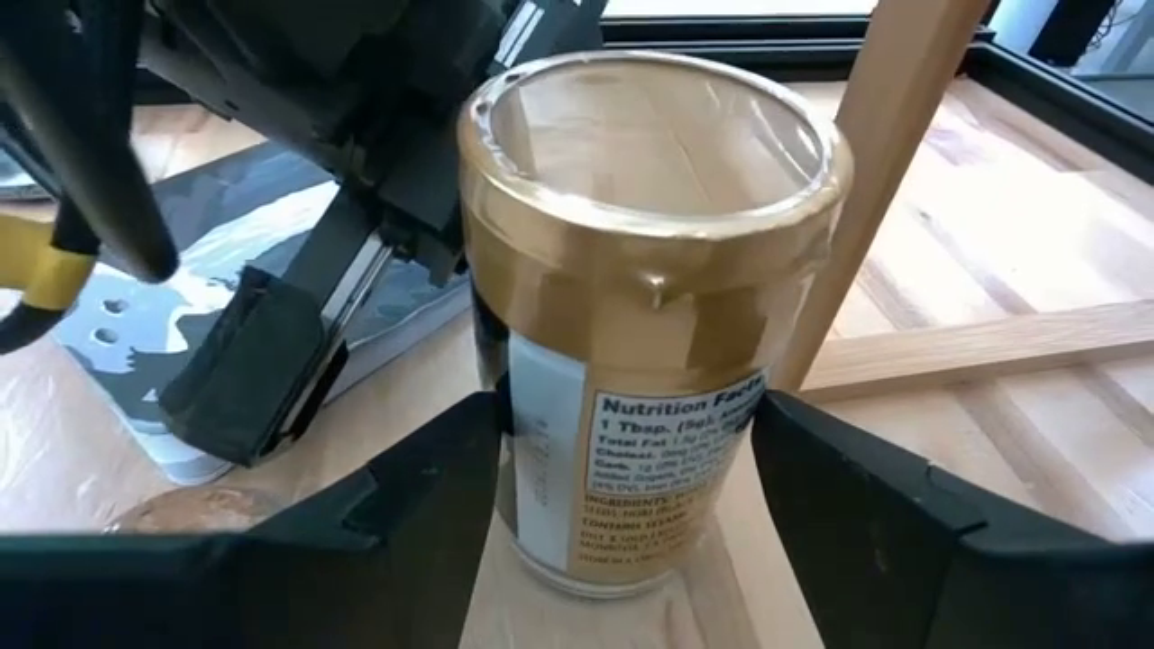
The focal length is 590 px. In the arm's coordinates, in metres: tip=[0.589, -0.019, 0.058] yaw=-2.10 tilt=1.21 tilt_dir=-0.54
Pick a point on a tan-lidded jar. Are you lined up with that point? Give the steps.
Tan-lidded jar: at (655, 170)
Spot straight below the gripper: (632, 424)
Offset right in the image ≈ 0.000 m
Offset up in the image ≈ 0.013 m
Image right, in the arm's axes = (cos(yaw), sin(yaw)) = (cos(-2.10), sin(-2.10)) = (-0.505, -0.863)
Image up, in the arm's axes = (-sin(yaw), cos(yaw)) = (0.863, -0.505)
Move = offset right × image right + offset up × image up = 0.000 × (-0.505, -0.863) + 0.013 × (0.863, -0.505) = (0.011, -0.007) m
New position = tip + move = (0.589, -0.019) + (0.011, -0.007) = (0.600, -0.026) m
Length of the move = √(0.011² + (-0.007)²) = 0.013 m
Lined up (within 0.02 m)? 0.013 < 0.02, so yes
